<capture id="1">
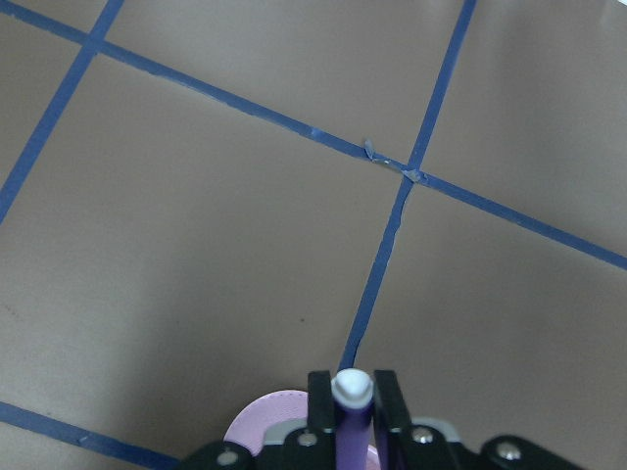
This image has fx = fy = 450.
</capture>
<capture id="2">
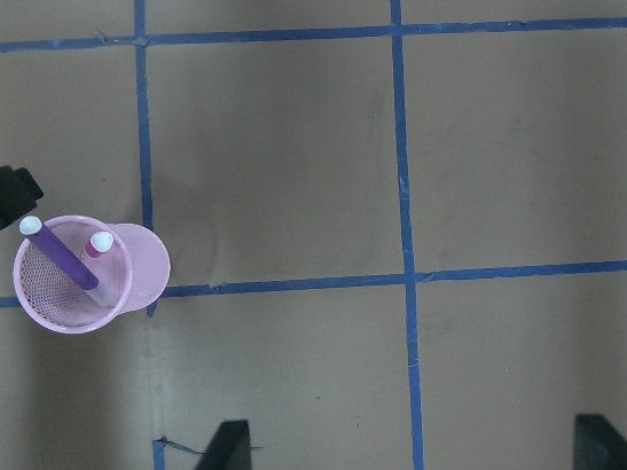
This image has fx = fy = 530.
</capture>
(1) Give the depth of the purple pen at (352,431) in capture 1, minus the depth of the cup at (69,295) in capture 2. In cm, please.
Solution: -29.1 centimetres
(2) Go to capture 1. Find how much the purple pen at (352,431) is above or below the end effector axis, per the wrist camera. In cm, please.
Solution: down 0.6 centimetres
